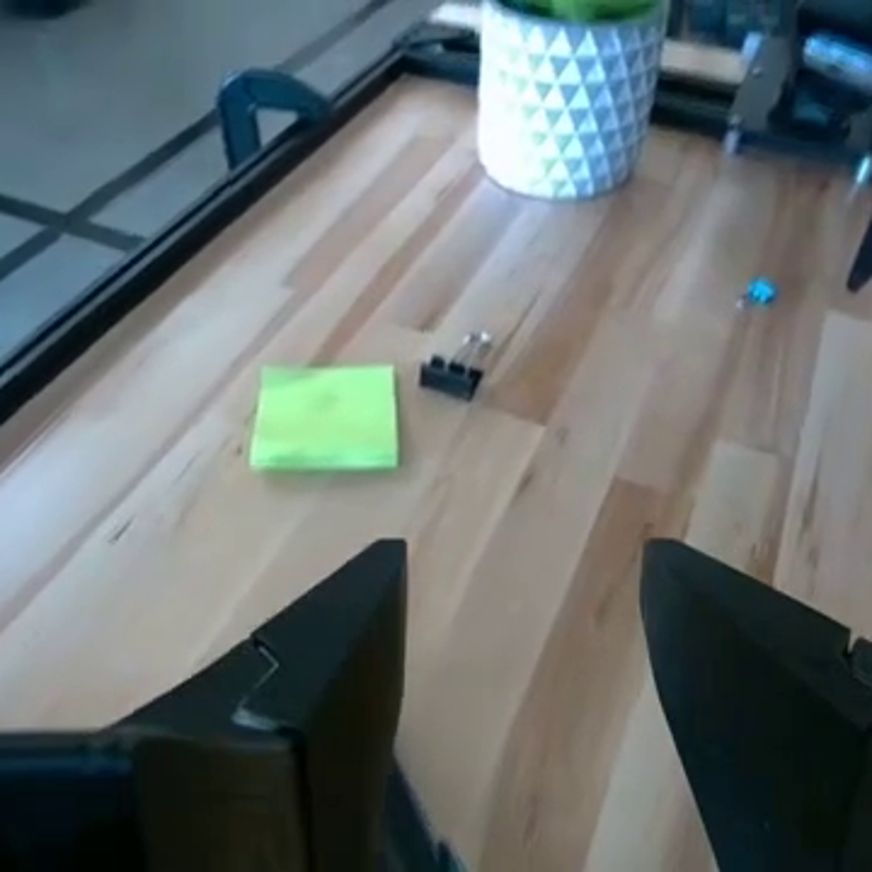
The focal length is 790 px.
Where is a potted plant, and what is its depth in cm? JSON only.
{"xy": [568, 49], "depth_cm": 51.5}
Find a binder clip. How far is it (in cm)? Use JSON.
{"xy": [449, 374], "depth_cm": 45.3}
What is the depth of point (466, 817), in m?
0.30
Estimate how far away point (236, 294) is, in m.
0.51
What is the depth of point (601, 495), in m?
0.41
